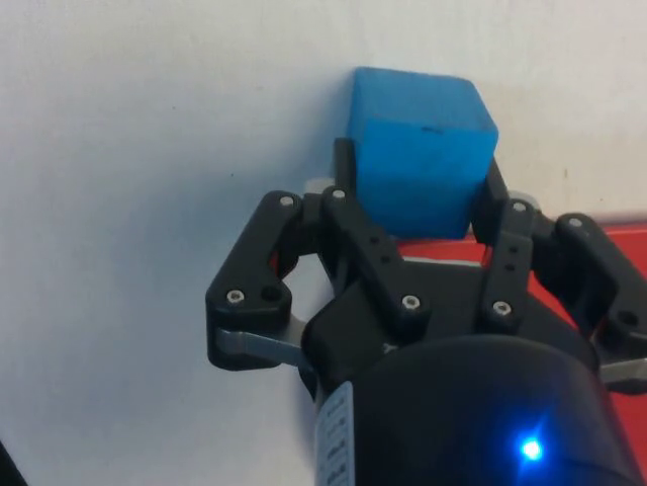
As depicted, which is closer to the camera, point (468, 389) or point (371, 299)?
point (468, 389)

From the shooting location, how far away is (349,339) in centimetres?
13.8

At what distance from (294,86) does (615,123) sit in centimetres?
14.7

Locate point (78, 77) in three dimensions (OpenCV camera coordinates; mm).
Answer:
(-100, -71, 251)

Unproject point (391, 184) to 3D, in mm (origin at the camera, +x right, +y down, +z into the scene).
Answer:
(23, -24, 217)

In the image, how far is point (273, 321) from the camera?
0.501ft

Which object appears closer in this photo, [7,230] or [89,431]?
[7,230]

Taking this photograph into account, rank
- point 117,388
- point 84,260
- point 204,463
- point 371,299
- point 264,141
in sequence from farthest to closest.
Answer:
point 204,463 > point 117,388 > point 84,260 > point 264,141 > point 371,299

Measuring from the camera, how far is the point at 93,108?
259mm

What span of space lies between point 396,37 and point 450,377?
175mm

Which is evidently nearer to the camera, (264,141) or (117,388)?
(264,141)

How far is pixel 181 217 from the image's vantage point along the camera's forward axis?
0.971 feet

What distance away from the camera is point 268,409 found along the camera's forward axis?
0.387 meters

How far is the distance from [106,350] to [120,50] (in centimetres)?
17.3

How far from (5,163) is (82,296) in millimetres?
80

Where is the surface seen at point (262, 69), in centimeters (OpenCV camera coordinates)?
(-2.6, -7.6, 25.4)

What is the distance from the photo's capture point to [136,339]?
343 mm

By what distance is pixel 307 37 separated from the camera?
9.74 inches

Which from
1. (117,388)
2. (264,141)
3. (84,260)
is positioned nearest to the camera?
(264,141)

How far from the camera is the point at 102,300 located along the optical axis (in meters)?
0.324

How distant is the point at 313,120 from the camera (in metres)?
0.270

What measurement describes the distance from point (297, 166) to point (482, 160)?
9.8 centimetres

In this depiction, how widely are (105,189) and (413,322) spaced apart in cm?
19.6
